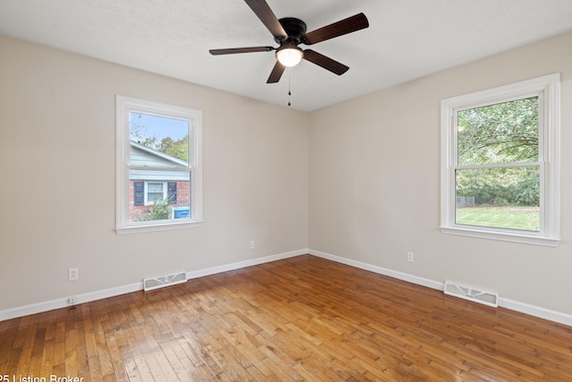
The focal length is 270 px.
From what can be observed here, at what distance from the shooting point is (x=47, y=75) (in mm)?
2826

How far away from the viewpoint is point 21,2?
2.16 metres

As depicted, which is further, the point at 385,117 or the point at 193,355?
the point at 385,117

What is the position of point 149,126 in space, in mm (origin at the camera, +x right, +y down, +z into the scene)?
(-1745, -826, 3516)

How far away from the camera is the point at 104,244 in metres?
3.17

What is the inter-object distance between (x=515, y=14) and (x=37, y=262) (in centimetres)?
494

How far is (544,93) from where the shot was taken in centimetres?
263

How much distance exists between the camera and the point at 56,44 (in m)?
2.77

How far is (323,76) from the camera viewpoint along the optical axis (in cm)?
350

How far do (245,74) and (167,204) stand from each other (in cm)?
199

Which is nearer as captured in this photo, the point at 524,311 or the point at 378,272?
the point at 524,311

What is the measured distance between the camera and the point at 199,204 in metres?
3.89

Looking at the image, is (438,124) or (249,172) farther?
(249,172)

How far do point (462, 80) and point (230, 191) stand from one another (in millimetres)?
3383

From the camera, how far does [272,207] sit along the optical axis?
474 cm

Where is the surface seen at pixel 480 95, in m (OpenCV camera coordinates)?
(2.19, -1.07, 3.01)

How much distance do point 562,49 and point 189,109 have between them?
13.5ft

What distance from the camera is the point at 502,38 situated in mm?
2566

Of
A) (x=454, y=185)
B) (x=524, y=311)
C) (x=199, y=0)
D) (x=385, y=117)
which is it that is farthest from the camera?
(x=385, y=117)

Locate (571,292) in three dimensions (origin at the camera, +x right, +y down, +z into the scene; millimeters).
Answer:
(2640, 933, 2491)

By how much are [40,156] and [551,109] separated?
5.04 metres

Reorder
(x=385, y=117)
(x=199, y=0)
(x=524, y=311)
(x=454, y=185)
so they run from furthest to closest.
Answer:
(x=385, y=117)
(x=454, y=185)
(x=524, y=311)
(x=199, y=0)

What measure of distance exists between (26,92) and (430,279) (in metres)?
4.93
